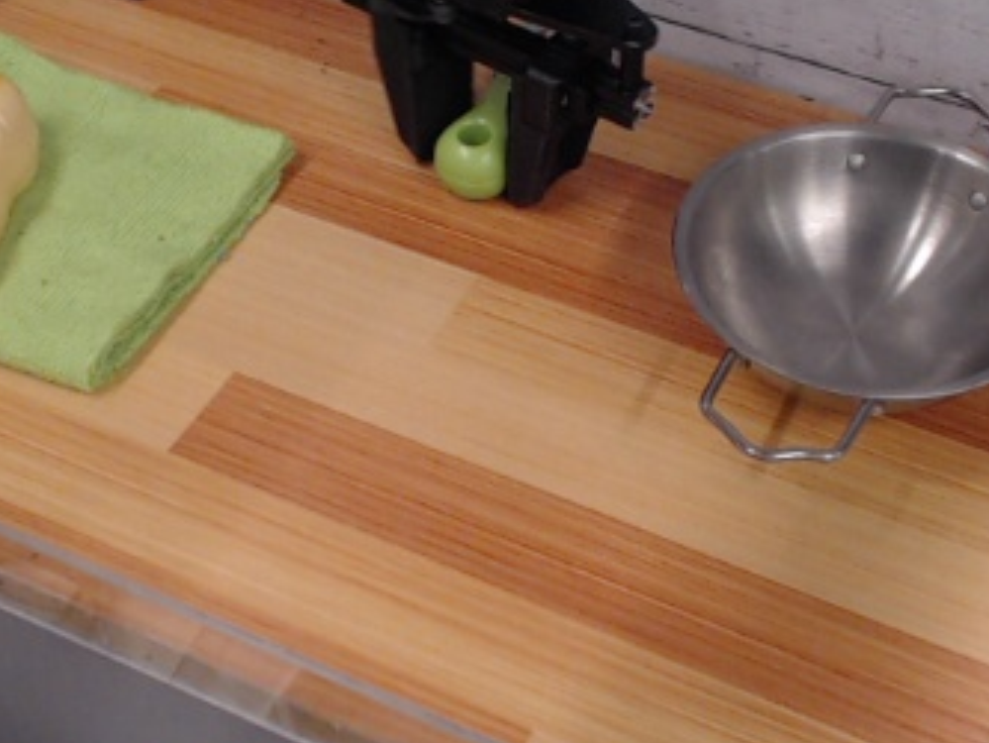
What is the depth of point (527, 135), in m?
0.490
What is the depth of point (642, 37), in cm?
46.3
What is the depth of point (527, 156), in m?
0.495
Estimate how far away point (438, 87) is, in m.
0.525
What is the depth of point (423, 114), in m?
0.524
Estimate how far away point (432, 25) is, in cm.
50.4
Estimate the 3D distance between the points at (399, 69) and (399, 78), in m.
0.003
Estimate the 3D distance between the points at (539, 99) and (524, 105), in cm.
0.6
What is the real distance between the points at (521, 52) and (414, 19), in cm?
3.3
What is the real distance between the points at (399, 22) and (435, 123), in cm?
4.2
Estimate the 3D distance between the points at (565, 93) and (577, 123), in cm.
3.0
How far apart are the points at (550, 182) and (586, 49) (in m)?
0.049
